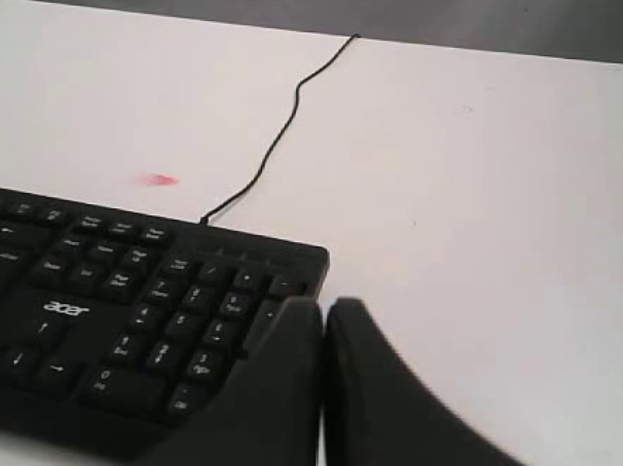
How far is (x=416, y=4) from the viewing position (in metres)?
1.195

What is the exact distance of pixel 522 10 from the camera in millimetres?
1168

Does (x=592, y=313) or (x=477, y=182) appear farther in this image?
(x=477, y=182)

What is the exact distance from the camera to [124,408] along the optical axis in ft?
0.968

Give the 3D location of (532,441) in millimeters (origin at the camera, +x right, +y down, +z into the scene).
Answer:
(98, 92, 316)

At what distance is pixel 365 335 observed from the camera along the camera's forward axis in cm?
10.2

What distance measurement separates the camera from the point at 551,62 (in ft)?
2.112

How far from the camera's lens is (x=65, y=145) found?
50.0 cm

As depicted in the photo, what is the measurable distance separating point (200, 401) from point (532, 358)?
16.8cm

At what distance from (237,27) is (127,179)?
29.0cm

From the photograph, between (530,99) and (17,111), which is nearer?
(17,111)

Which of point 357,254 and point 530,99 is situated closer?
point 357,254

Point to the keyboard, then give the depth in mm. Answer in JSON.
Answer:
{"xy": [78, 294], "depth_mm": 346}

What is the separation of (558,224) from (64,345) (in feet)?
0.989

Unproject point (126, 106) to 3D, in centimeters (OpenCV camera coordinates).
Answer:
(-14.8, -10.2, 55.2)

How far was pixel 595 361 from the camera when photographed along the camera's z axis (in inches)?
13.96

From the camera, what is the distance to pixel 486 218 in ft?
1.462

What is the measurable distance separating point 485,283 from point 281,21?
3.187ft
